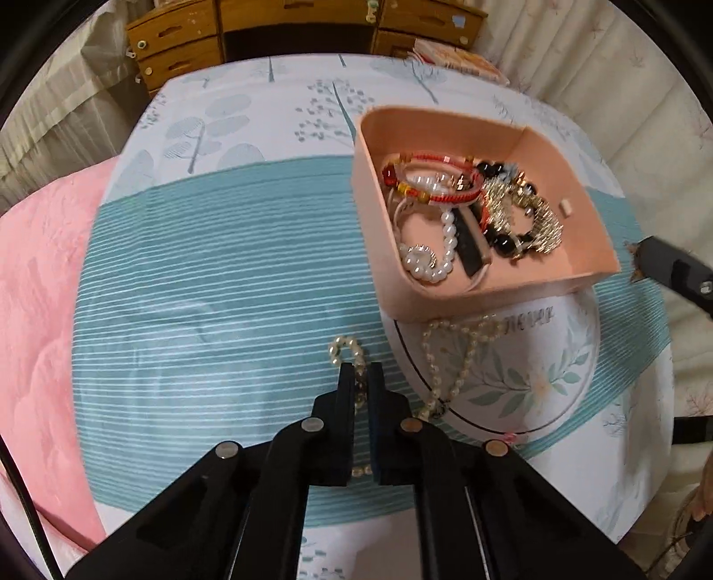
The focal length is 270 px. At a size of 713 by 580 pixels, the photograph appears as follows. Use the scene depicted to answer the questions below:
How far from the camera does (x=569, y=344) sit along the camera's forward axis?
15.9 cm

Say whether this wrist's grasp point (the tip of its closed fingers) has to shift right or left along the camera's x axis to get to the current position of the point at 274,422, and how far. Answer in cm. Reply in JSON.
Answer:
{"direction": "left", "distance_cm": 4.1}

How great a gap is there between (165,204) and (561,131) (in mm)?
497

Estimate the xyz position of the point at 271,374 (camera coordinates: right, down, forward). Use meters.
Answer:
(-0.043, 0.036, 0.132)

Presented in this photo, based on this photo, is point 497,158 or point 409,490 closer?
point 409,490

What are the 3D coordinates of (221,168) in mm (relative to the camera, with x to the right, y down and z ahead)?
(-97, -97, 165)

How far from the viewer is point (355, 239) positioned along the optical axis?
16.0cm

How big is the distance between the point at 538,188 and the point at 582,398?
182 millimetres

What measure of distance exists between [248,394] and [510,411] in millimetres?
152

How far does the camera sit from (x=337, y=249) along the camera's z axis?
6.14 inches

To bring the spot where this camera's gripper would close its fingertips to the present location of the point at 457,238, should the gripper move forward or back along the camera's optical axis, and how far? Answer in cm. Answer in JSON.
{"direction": "forward", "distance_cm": 2.2}

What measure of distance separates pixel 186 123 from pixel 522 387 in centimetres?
34.4

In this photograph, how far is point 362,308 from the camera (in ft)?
0.485

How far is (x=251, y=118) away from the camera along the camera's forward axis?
18.3 centimetres

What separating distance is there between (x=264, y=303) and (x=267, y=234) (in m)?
0.043

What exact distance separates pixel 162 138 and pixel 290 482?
10.82 inches

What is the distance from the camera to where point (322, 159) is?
175mm

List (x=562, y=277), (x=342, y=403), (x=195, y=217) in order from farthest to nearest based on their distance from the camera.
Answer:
(x=195, y=217) > (x=562, y=277) > (x=342, y=403)

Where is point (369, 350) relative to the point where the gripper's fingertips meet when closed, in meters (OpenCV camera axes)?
(0.008, -0.010, 0.011)

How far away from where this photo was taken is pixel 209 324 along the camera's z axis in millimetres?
135

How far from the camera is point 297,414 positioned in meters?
0.128

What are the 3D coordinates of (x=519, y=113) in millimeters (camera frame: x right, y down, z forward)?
(217, -250, 249)

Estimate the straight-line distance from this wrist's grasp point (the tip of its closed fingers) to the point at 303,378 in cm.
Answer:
2.6

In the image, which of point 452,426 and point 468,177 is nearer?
point 452,426

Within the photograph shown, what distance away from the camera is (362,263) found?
0.156 m

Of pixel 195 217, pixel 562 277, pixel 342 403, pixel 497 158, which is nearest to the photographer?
pixel 342 403

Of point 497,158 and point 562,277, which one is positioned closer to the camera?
point 562,277
